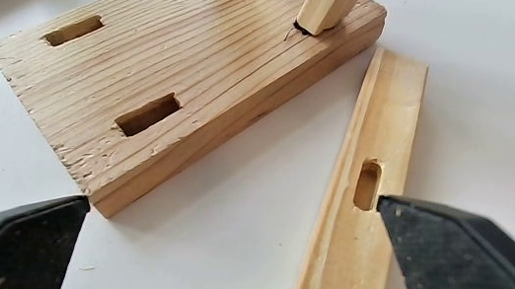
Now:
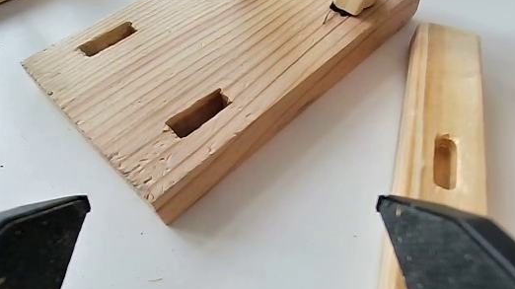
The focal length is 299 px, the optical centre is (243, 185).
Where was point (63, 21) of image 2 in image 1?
[39, 6]
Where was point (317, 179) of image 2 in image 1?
[256, 187]
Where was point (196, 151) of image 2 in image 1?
[139, 151]
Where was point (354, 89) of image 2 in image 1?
[307, 105]
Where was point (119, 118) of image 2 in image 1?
[71, 111]
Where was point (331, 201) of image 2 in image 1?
[265, 210]
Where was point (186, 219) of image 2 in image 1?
[126, 214]
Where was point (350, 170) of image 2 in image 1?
[289, 182]
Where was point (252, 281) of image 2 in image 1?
[177, 278]
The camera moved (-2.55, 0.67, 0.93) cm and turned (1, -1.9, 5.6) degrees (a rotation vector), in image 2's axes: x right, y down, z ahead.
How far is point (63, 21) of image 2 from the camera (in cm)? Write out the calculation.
Match in image 1: (39, 6)
Lens distortion: small
Corrected for the turn = (39, 6) rotated by (-1, 1.9, -5.6) degrees = (39, 36)
Disparity in x = 39 − 63 = -24 px
Pixels from centre = 39 − 243 = -204 px
Depth = (focal length × move right − pixels from centre × move ahead) / disparity = (299 × (-2.55) − (-204) × 0.93) / (-24) = (-762.45 − (-189.72)) / (-24) = -572.73 / (-24) = 23.9 cm
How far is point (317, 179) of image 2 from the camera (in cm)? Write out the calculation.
Match in image 1: (256, 187)
Lens distortion: small
Corrected for the turn = (256, 187) rotated by (-1, 1.9, -5.6) degrees = (266, 190)
Disparity in x = 266 − 317 = -51 px
Pixels from centre = 266 − 243 = 23 px
Depth = (focal length × move right − pixels from centre × move ahead) / disparity = (299 × (-2.55) − 23 × 0.93) / (-51) = (-762.45 − 21.39) / (-51) = -783.84 / (-51) = 15.4 cm
